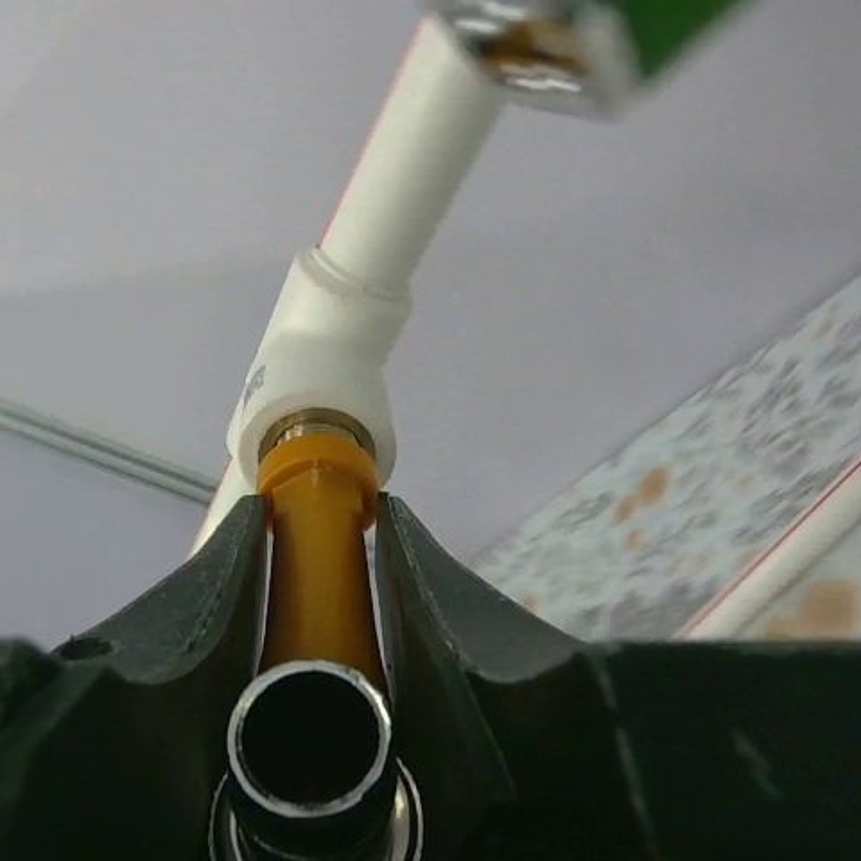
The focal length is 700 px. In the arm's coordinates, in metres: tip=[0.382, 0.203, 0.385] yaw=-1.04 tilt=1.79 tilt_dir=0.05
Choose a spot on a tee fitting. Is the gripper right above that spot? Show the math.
Tee fitting: pixel (323, 359)
Where the gripper would land: (324, 515)
Error right in the picture: about 0.024 m
Error up in the picture: about 0.025 m
Picture right, in the arm's axes = (cos(yaw), sin(yaw)) = (cos(-1.04), sin(-1.04)) = (0.506, -0.862)
Picture up, in the arm's axes = (-sin(yaw), cos(yaw)) = (0.862, 0.506)
Move = error right * picture right + error up * picture up = 0.024 * (0.506, -0.862) + 0.025 * (0.862, 0.506) = (0.034, -0.008) m
Target = tip + move = (0.382, 0.203) + (0.034, -0.008) = (0.416, 0.195) m
Distance to move = sqrt(0.034^2 + (-0.008)^2) = 0.035 m
Lined up (within 0.02 m)? 0.035 >= 0.02, so no
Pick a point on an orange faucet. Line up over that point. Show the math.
Orange faucet: pixel (320, 556)
Where the gripper would land: (324, 515)
Error right in the picture: about 0.006 m
Error up in the picture: about -0.030 m
Picture right, in the arm's axes = (cos(yaw), sin(yaw)) = (cos(-1.04), sin(-1.04)) = (0.506, -0.862)
Picture up, in the arm's axes = (-sin(yaw), cos(yaw)) = (0.862, 0.506)
Move = error right * picture right + error up * picture up = 0.006 * (0.506, -0.862) + (-0.030) * (0.862, 0.506) = (-0.023, -0.020) m
Target = tip + move = (0.382, 0.203) + (-0.023, -0.020) = (0.359, 0.183) m
Distance to move = sqrt((-0.023)^2 + (-0.020)^2) = 0.030 m
Lined up already (within 0.02 m)? 0.030 >= 0.02, so no
